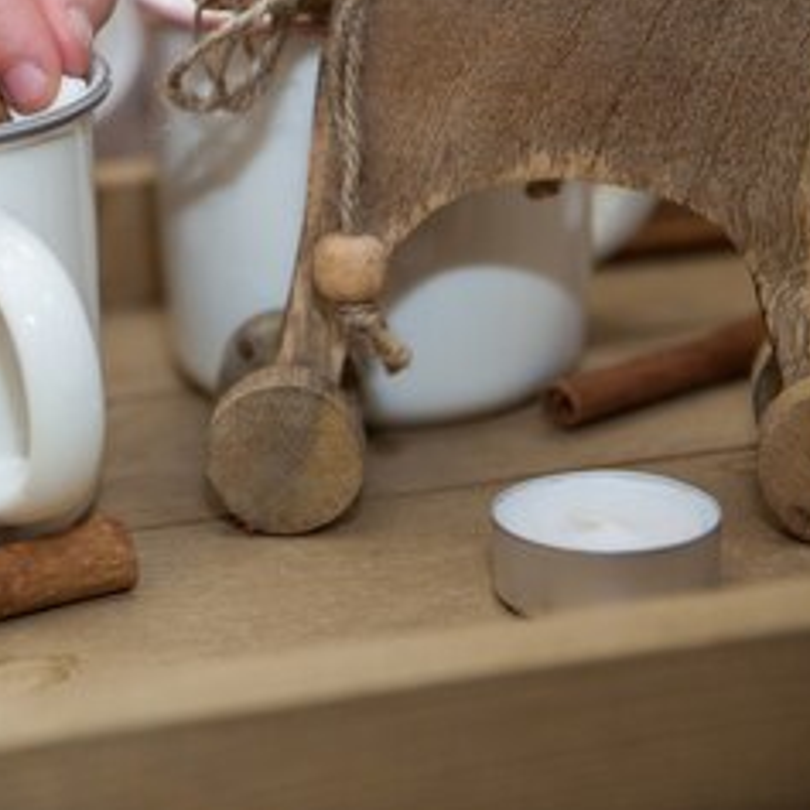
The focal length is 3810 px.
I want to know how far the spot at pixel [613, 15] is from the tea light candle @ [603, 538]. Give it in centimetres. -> 8.8 centimetres
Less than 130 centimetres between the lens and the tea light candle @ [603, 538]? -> Yes
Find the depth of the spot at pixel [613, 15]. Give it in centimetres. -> 64.4 centimetres
